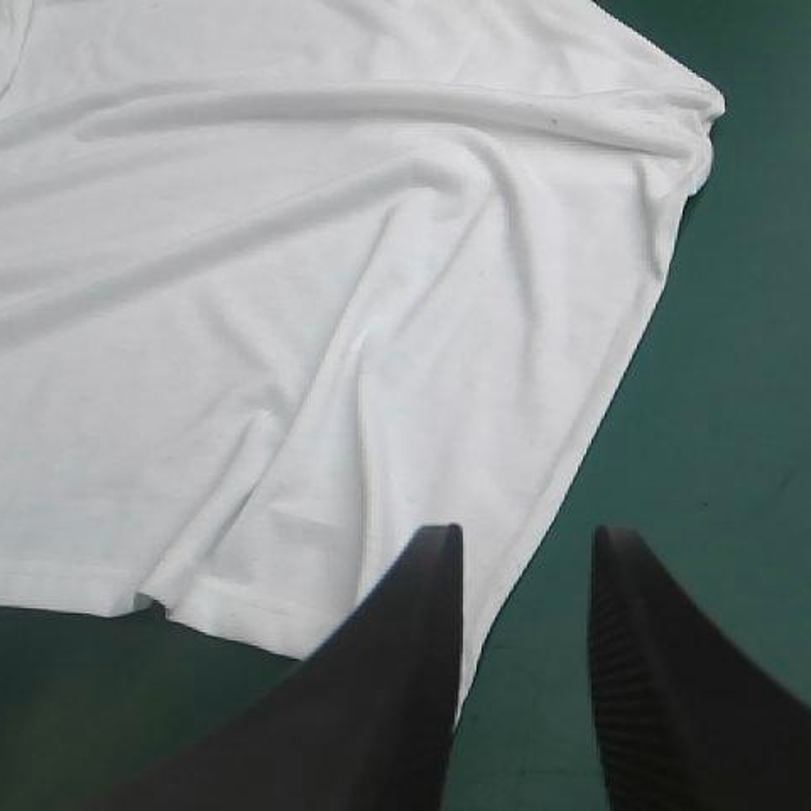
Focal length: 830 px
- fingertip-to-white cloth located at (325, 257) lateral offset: 10.3 cm left
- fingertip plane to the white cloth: 32.7 cm
